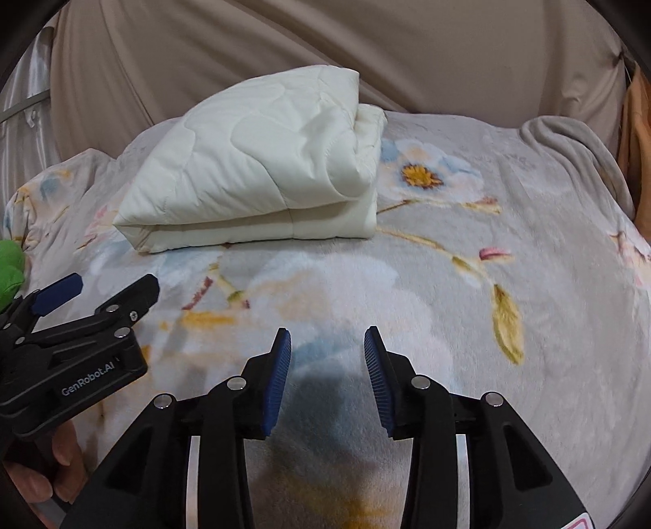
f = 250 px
Query: Which is nearest the camera out of the point at (356, 175) and the floral fleece blanket at (468, 285)?
Result: the point at (356, 175)
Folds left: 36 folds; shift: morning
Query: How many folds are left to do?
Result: 36 folds
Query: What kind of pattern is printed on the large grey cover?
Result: A floral pattern
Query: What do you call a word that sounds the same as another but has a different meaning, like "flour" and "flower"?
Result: A homophone
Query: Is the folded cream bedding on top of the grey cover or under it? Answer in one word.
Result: On
Query: Check whether the distance from the camera to the point at (502, 99) exceeds 800 mm.
Result: nope
Query: Please tell me the depth of the point at (233, 212) as seen from the camera.
Result: 175 mm
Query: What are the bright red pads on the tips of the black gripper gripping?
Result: The pads on the gripper tips are dark blue, not red, and they aren't gripping anything.
